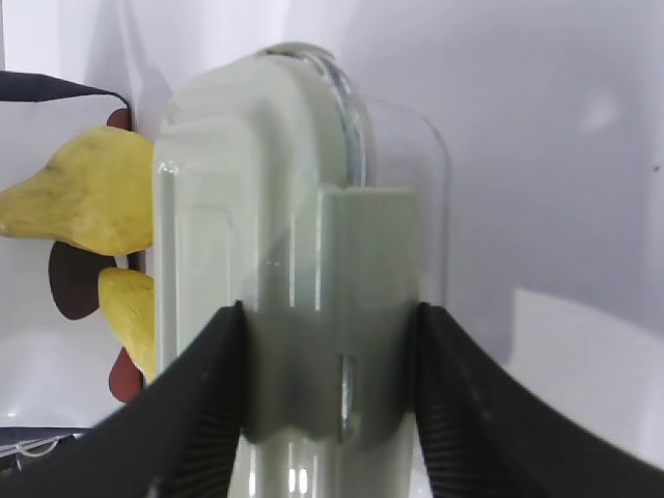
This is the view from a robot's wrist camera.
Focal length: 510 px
**Depth estimate for the spot at pixel (x=281, y=314), please. (Unit: centimetres) Digits only.**
10

**Check whether the spot at pixel (x=5, y=81) lies at a greater depth than the spot at pixel (x=440, y=76).**
Yes.

**Between the spot at pixel (x=305, y=125) and the spot at pixel (x=127, y=272), which is nearer the lens?**
spot at pixel (x=305, y=125)

**How far does the spot at pixel (x=440, y=76) sit from the spot at pixel (x=5, y=81)? (Unit: centimetres) Digits only.**
33

**Depth of the spot at pixel (x=295, y=163) from the viewer? (Unit: centimetres) Digits only.**
11

**Please determine how far apart the spot at pixel (x=127, y=272) and the spot at pixel (x=305, y=125) are. (Unit: centimetres) Digits only.**
24

**Guess how far the spot at pixel (x=569, y=441) is from the lens. (Unit: centimetres) Digits only.**
7

